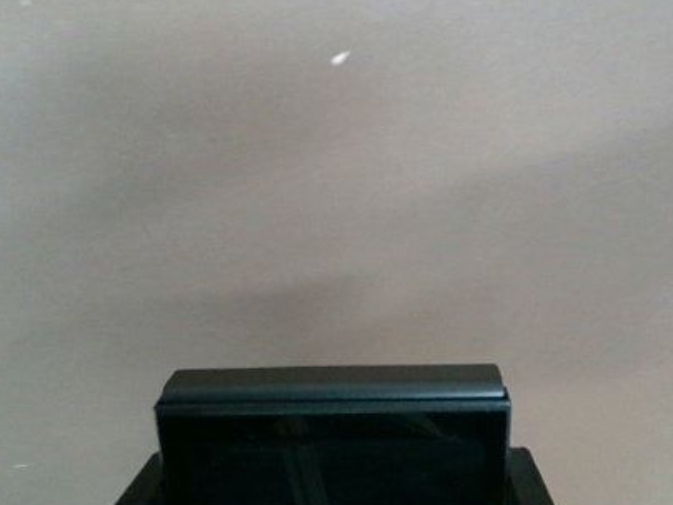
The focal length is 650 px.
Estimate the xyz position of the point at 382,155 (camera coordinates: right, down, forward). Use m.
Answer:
(0.016, -0.034, 0.222)

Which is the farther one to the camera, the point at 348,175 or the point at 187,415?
the point at 348,175

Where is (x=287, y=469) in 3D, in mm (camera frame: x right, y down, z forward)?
(-10, 45, 135)

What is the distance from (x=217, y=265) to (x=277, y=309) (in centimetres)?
2.7

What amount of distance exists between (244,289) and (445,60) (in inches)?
4.27

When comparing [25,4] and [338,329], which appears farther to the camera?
[338,329]

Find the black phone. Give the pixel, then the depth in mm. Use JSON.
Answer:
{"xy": [332, 474], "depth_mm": 136}

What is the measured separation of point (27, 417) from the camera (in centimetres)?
26.0

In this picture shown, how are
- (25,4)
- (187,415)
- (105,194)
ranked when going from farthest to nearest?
1. (105,194)
2. (25,4)
3. (187,415)

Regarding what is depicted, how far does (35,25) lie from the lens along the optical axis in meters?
0.205

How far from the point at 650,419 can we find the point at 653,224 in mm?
90

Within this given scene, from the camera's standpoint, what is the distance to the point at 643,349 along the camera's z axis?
0.833 ft

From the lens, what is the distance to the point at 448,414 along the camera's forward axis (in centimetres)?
13.0

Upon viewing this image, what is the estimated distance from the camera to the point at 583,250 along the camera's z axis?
23.7 centimetres

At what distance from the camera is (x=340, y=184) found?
226mm

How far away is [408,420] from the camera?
0.429 ft

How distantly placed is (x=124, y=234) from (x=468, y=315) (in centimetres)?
13.0

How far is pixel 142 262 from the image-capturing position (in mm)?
236
